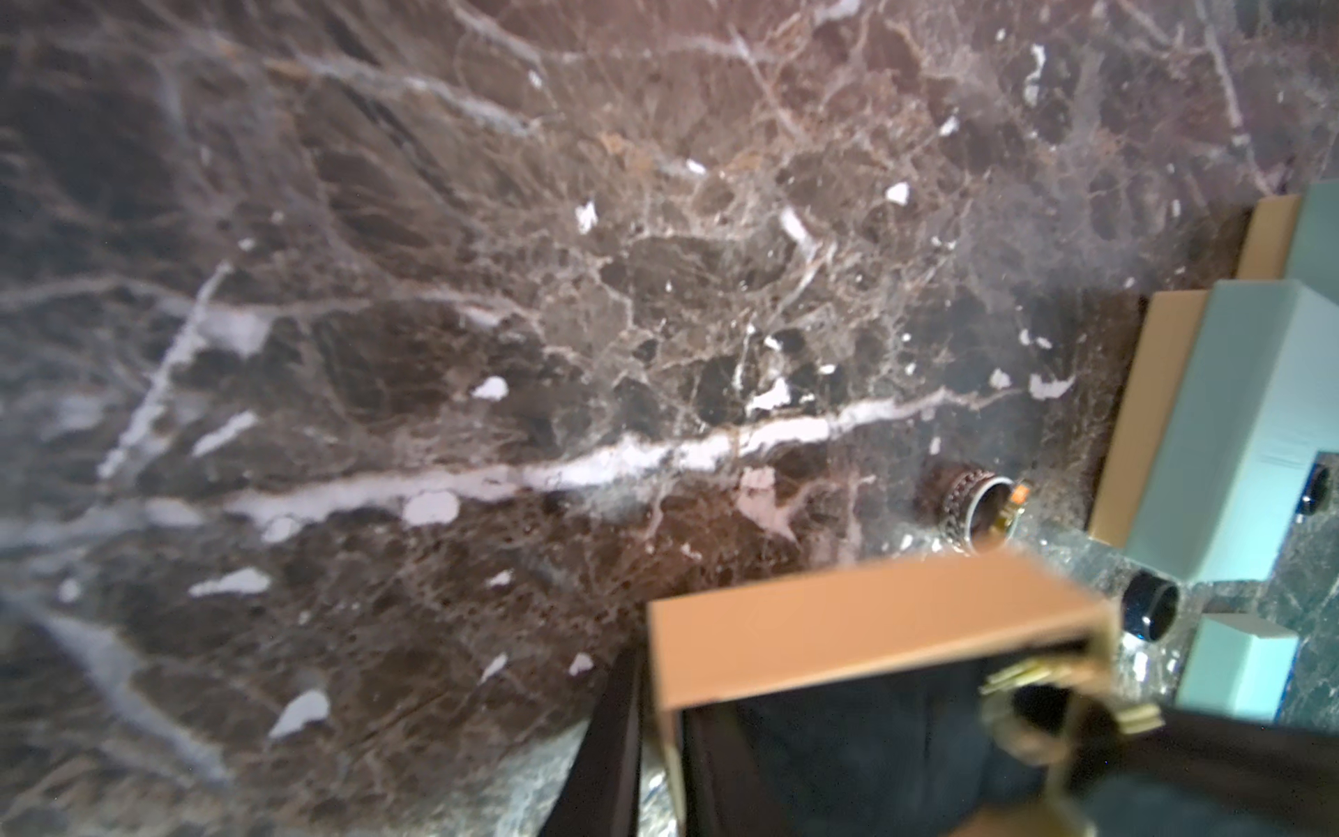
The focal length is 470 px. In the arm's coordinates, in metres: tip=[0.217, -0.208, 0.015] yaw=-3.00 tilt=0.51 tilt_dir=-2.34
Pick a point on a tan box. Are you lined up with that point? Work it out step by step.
Tan box: at (1169, 333)
Where the gripper would land: (649, 658)
Error right in the picture ≈ 0.167 m
Error up in the picture ≈ 0.061 m
Picture right, in the arm's axes = (cos(yaw), sin(yaw)) = (cos(-3.00), sin(-3.00)) = (-0.990, -0.141)
Picture up, in the arm's axes = (-sin(yaw), cos(yaw)) = (0.141, -0.990)
Move = error right × picture right + error up × picture up = 0.167 × (-0.990, -0.141) + 0.061 × (0.141, -0.990) = (-0.157, -0.084) m
Goal = tip + move = (0.217, -0.208) + (-0.157, -0.084) = (0.060, -0.292) m
Length of the move = √((-0.157)² + (-0.084)²) = 0.178 m
Lined up (within 0.02 m)? 0.178 ≥ 0.02, so no
